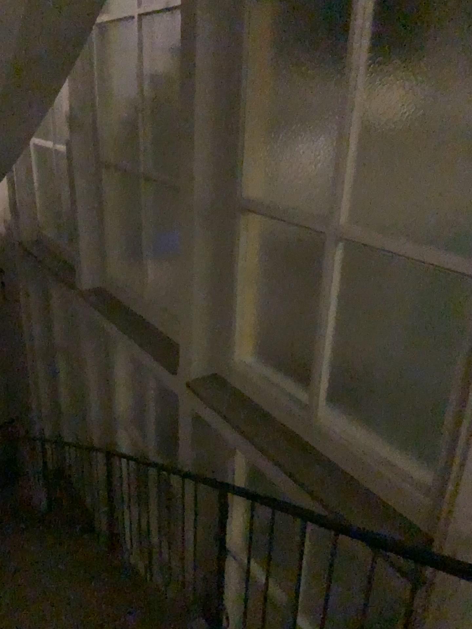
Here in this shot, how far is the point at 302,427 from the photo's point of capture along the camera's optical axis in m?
2.41

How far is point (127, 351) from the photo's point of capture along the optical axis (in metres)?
4.17

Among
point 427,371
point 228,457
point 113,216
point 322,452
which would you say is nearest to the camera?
point 427,371

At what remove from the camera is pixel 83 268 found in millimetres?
4246

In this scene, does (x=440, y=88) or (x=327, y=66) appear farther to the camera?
(x=327, y=66)

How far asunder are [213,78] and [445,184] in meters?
1.21

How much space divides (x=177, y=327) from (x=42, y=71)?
4.82 ft

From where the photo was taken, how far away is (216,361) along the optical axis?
2902 mm

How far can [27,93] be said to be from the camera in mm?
2768

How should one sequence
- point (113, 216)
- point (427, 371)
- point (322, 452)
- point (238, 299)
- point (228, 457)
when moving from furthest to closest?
point (113, 216), point (228, 457), point (238, 299), point (322, 452), point (427, 371)

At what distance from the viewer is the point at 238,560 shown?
10.0 ft

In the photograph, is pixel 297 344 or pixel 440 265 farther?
pixel 297 344

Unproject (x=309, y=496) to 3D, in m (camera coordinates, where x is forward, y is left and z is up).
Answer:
(2.15, -0.31, -0.77)

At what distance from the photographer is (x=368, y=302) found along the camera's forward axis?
1967 millimetres

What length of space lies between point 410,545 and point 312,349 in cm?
83

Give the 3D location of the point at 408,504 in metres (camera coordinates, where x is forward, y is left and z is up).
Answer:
(1.95, -0.64, -0.73)

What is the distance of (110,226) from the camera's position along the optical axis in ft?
12.8

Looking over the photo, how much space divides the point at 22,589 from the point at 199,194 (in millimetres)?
2891

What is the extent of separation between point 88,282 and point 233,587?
2.46m

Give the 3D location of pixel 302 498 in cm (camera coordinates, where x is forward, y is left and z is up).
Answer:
(219, -28, -80)

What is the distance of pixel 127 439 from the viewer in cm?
428

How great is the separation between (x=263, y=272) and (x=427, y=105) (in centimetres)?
109

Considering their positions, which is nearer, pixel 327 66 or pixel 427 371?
pixel 427 371
